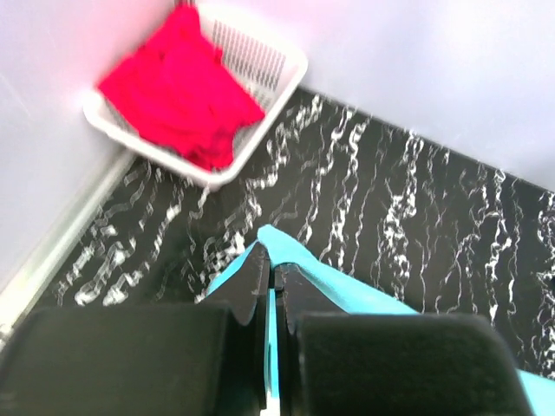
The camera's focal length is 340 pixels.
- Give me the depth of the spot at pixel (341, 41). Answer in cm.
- 64.3 cm or so.
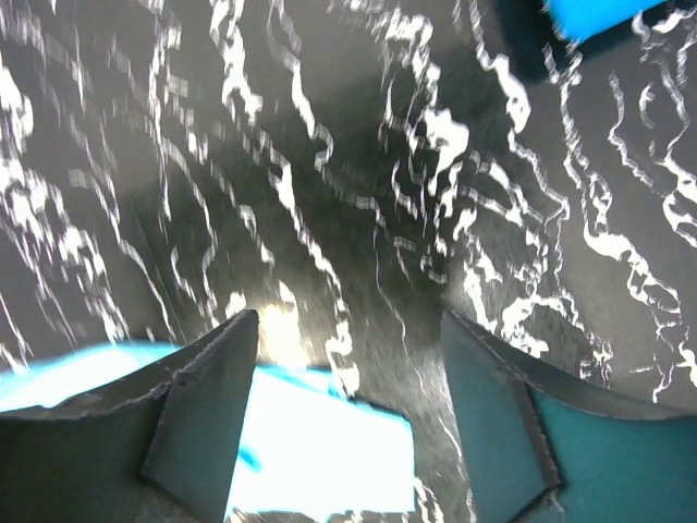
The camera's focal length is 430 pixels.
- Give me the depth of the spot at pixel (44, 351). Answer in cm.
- 37.2 cm or so.
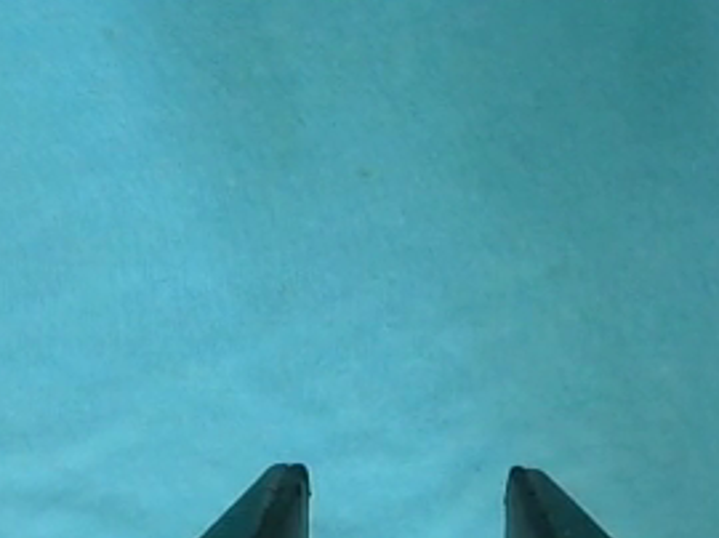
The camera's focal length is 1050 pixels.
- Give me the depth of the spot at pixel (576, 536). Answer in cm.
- 11.0 cm or so.
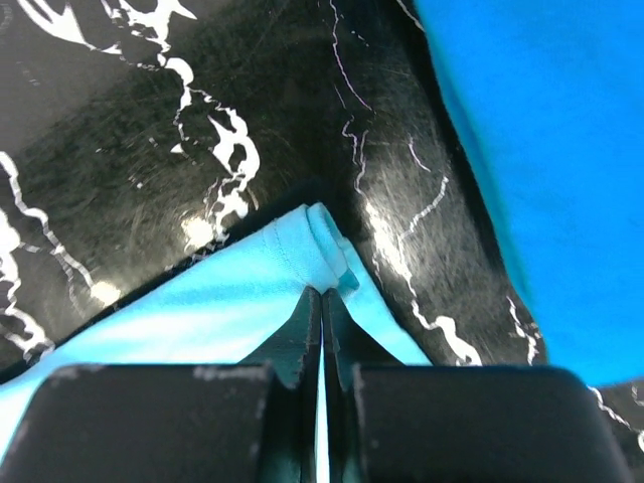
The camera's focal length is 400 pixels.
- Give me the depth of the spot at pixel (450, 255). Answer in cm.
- 17.4 cm or so.
